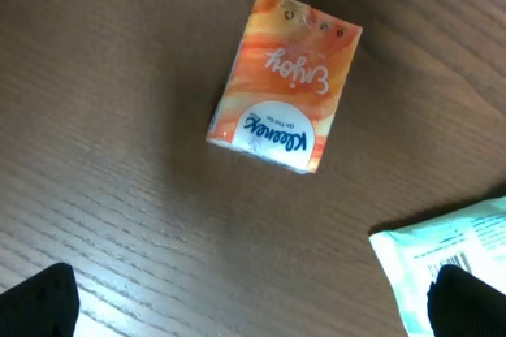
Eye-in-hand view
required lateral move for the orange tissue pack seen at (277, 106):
Right.
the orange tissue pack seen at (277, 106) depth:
0.191 meters.
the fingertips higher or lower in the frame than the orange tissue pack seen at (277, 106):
Lower.
